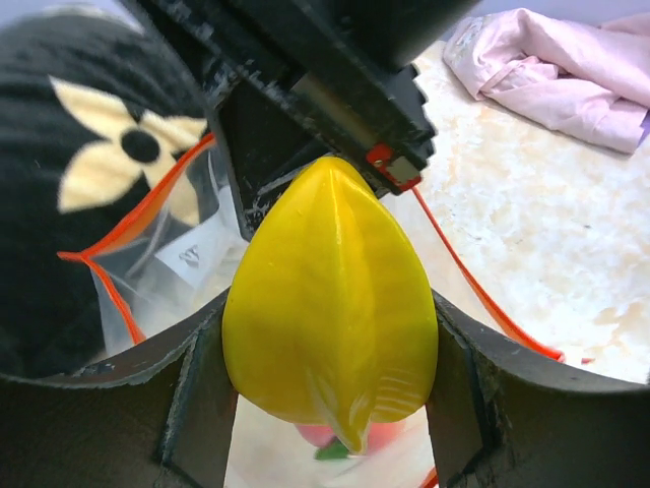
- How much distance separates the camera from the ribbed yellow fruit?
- about 4.0 inches
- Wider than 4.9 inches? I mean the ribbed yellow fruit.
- no
